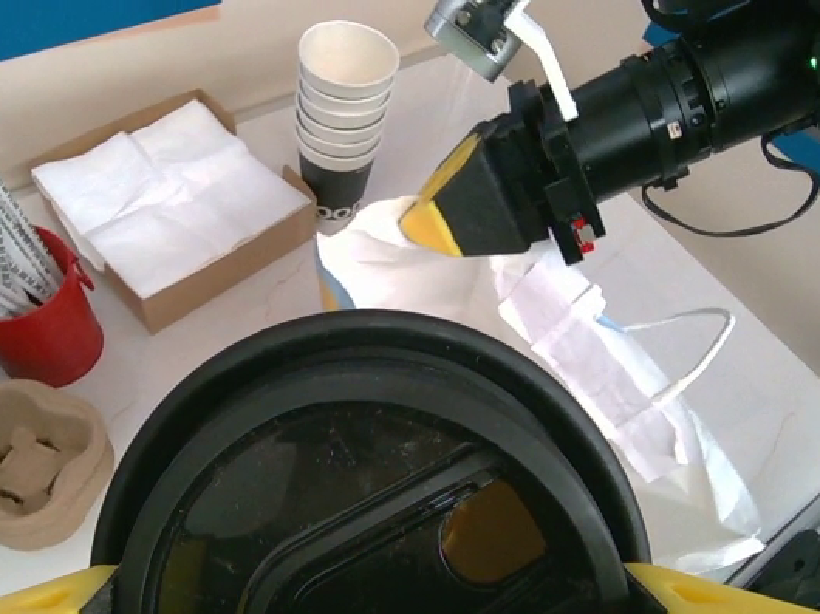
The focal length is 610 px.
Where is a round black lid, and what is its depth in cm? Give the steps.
Location: (372, 537)
Edge pixels: (99, 526), (641, 527)
Size in pixels = sqrt((641 - 99)^2 + (527 - 526)^2) = 542 px
True size ≈ 8.2 cm
Depth = focal length * true size / size in pixels = 610 * 8.2 / 542 = 9.2 cm
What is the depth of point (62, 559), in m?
0.481
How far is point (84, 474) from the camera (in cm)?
43.0
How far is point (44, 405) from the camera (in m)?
0.451
